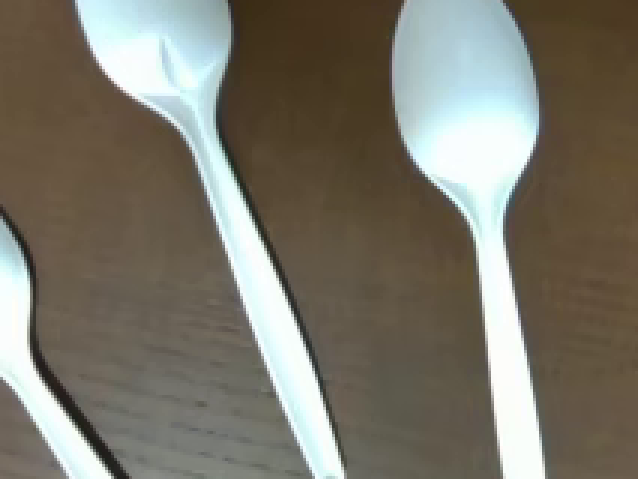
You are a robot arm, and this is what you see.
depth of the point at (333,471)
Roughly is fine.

approximately 0.26 meters

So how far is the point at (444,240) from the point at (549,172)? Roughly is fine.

approximately 0.03 meters

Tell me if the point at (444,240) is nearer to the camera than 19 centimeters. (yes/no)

no

